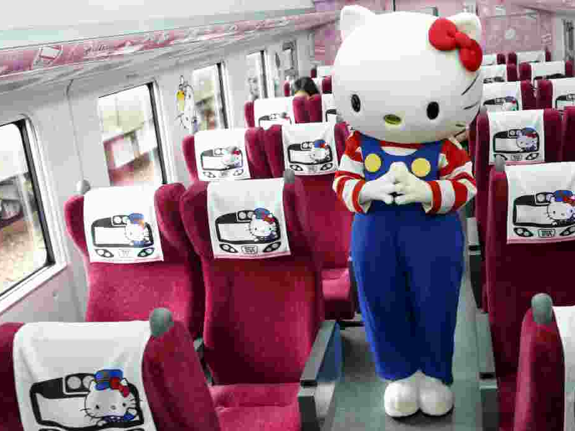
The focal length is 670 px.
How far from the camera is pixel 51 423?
56.8 inches

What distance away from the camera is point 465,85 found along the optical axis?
252cm

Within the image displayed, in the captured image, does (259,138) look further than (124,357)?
Yes

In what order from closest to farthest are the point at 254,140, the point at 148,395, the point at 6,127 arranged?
the point at 148,395
the point at 6,127
the point at 254,140

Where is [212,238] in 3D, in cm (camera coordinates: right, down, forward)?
(-30, 9, 264)

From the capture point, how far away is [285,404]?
2.64 meters

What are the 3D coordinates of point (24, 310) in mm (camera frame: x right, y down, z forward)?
(-1217, 438, 3081)

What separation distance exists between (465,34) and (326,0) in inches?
549

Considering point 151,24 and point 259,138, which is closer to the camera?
point 151,24

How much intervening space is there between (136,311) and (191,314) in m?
0.24

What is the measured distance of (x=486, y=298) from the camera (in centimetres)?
298

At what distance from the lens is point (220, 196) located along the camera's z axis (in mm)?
2620

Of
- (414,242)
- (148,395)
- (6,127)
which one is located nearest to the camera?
(148,395)

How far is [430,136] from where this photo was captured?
2592 millimetres

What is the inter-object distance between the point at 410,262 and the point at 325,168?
4.37 ft

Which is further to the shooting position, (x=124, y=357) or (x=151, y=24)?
(x=151, y=24)

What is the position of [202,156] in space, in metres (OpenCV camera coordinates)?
(-0.55, -0.38, 4.33)

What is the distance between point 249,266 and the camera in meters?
2.71

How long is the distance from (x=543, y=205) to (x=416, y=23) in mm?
841

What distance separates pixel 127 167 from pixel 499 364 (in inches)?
121

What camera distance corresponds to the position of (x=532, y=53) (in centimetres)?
1148

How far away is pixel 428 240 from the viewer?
264 cm

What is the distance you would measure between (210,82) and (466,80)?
16.5ft
